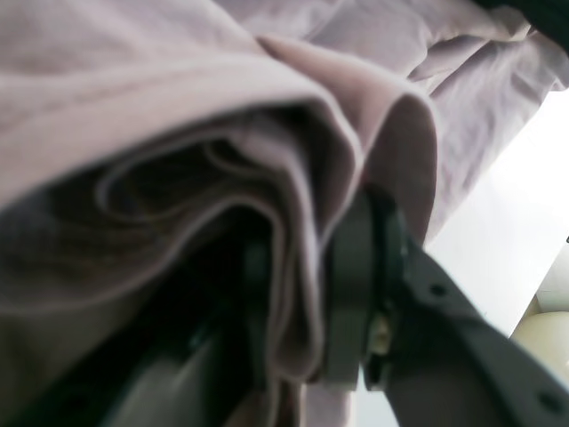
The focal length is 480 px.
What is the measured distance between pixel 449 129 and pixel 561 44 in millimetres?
64

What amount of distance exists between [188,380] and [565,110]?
0.35 metres

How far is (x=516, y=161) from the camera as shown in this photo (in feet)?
0.97

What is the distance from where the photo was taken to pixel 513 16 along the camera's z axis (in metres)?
0.24

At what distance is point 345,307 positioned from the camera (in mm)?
90

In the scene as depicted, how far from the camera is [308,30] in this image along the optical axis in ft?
0.57

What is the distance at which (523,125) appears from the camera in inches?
11.48

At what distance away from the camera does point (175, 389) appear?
0.229ft

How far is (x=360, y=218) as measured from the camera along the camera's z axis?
0.10 m

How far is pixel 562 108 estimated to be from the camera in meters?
0.33

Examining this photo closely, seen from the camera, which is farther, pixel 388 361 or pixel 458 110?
pixel 458 110

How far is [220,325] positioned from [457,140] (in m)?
0.20

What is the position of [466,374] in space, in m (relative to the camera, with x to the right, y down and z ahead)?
(0.026, 0.023, 0.067)

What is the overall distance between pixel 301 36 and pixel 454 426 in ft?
0.46

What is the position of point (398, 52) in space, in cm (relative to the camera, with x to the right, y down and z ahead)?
(4.7, -6.5, 19.7)

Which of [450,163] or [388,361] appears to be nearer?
[388,361]

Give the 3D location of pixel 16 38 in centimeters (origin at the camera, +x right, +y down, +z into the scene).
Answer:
(-4.5, -2.9, 8.7)

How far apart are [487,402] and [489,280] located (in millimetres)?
236

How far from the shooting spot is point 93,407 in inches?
2.39

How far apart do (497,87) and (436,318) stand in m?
0.24
